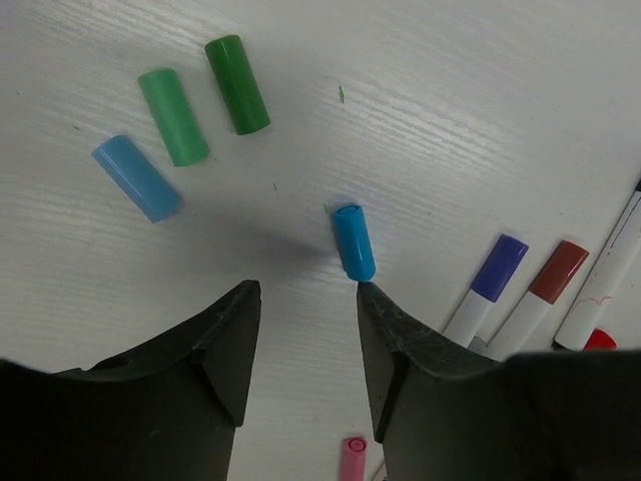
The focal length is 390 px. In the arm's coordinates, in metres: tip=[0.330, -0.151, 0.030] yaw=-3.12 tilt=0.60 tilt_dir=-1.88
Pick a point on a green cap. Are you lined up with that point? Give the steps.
Green cap: pixel (225, 52)
Going straight down, the gripper lands at: (300, 272)
Offset right in the image ≈ -0.023 m
Offset up in the image ≈ 0.082 m
Image right, in the arm's axes = (cos(yaw), sin(yaw)) = (cos(-3.12), sin(-3.12)) = (-1.000, -0.022)
Image up, in the arm's axes = (-sin(yaw), cos(yaw)) = (0.022, -1.000)
Move = offset right × image right + offset up × image up = -0.023 × (-1.000, -0.022) + 0.082 × (0.022, -1.000) = (0.025, -0.081) m
Goal = tip + move = (0.330, -0.151) + (0.025, -0.081) = (0.355, -0.232) m
Distance to move = √(0.025² + (-0.081)²) = 0.085 m
Lined up (within 0.02 m)? 0.085 ≥ 0.02, so no
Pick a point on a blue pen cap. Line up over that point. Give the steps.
Blue pen cap: pixel (351, 229)
Going straight down, the gripper lands at: (300, 272)
Offset right in the image ≈ 0.019 m
Offset up in the image ≈ 0.020 m
Image right, in the arm's axes = (cos(yaw), sin(yaw)) = (cos(-3.12), sin(-3.12)) = (-1.000, -0.022)
Image up, in the arm's axes = (-sin(yaw), cos(yaw)) = (0.022, -1.000)
Move = offset right × image right + offset up × image up = 0.019 × (-1.000, -0.022) + 0.020 × (0.022, -1.000) = (-0.019, -0.020) m
Goal = tip + move = (0.330, -0.151) + (-0.019, -0.020) = (0.311, -0.171) m
Distance to move = √((-0.019)² + (-0.020)²) = 0.028 m
Lined up already (within 0.02 m)? 0.028 ≥ 0.02, so no
